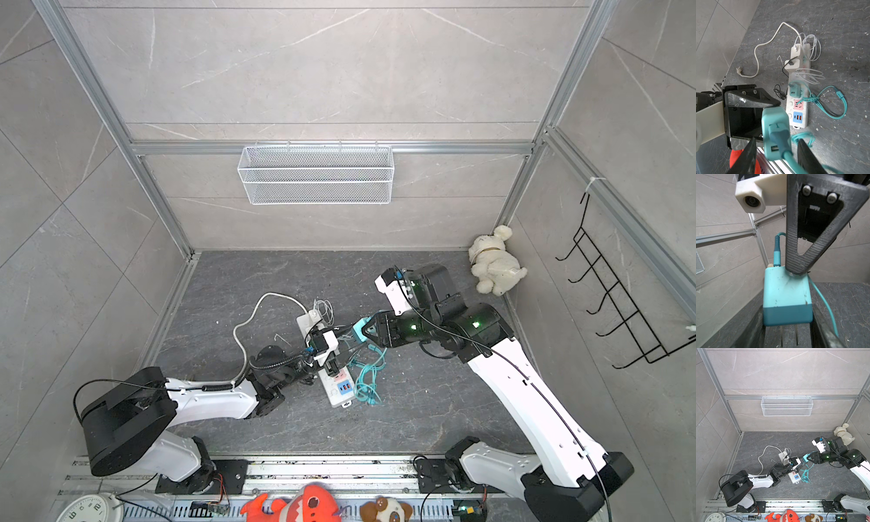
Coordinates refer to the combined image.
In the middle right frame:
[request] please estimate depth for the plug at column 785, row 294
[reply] 8.1 centimeters.
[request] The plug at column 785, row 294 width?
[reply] 3.9 centimeters.
